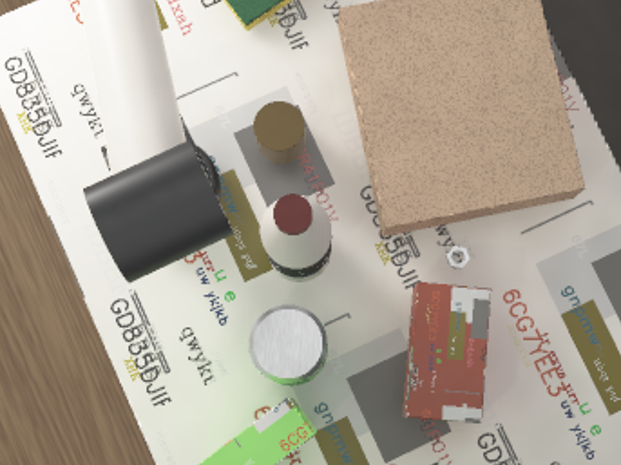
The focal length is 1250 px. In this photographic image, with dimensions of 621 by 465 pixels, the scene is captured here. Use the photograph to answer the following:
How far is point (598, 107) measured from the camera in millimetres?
1721

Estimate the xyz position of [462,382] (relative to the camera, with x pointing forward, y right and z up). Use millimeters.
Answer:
(1092, 133, -132)

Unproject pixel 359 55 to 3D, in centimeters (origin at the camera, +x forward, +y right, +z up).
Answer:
(115.1, 4.5, 16.4)

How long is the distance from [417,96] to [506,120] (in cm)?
8.5

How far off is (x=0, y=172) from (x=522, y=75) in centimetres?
100.9

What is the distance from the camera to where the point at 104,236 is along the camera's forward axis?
75.6cm

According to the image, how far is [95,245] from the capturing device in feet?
3.899

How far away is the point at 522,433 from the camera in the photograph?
1.158 meters

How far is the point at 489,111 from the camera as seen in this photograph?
44.95 inches

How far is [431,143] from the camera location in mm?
1138

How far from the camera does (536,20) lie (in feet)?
3.783

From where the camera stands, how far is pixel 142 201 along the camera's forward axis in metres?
0.758

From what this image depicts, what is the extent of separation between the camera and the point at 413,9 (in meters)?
1.156

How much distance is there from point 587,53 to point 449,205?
627 mm

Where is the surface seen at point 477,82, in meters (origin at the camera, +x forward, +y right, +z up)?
(1.146, 0.154, 0.139)
